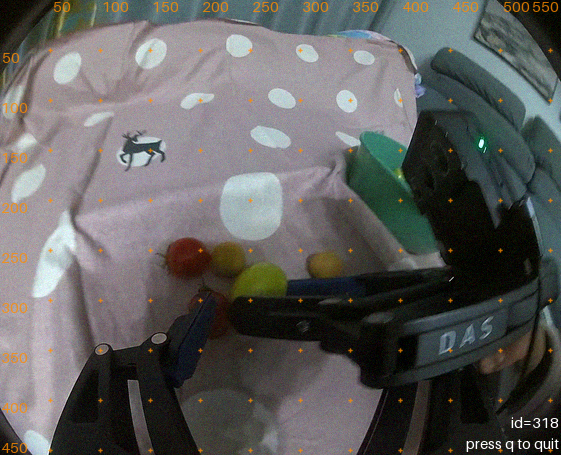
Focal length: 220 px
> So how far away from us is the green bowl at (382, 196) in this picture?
8.4 inches
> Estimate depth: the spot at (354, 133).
18.5 inches
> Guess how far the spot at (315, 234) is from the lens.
8.4 inches
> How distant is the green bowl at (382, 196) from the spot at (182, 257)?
8.0 inches
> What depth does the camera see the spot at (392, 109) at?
19.7 inches
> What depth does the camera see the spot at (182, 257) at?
5.4 inches
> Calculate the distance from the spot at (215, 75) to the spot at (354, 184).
14.9 inches
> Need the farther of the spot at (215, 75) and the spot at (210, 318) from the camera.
The spot at (215, 75)
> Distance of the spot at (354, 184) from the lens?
10.0 inches
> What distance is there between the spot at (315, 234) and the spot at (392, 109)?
22.5 inches
